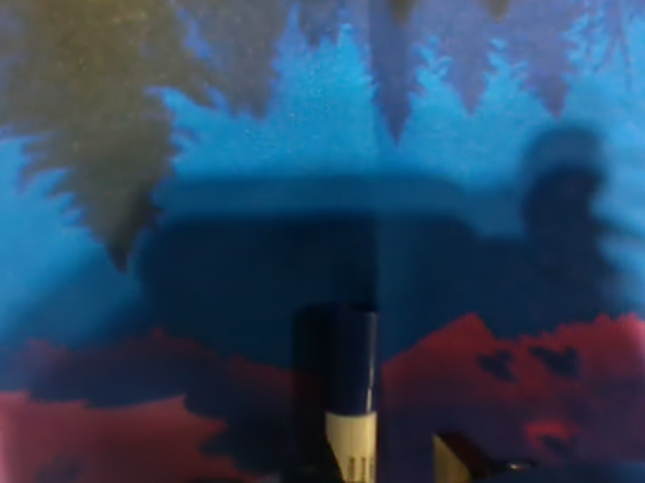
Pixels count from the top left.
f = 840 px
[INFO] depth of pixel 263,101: 23.8cm
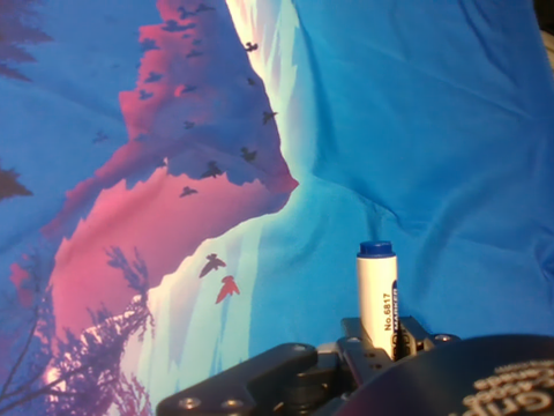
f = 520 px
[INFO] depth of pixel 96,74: 39.7cm
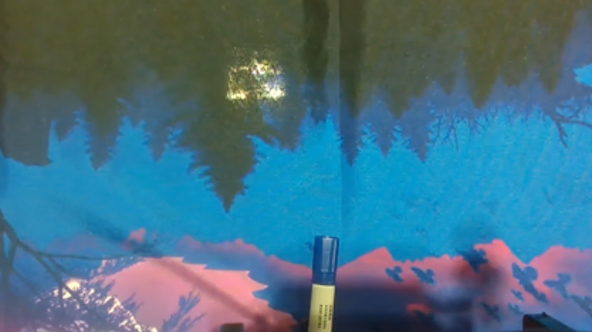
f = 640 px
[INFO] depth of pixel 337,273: 42.8cm
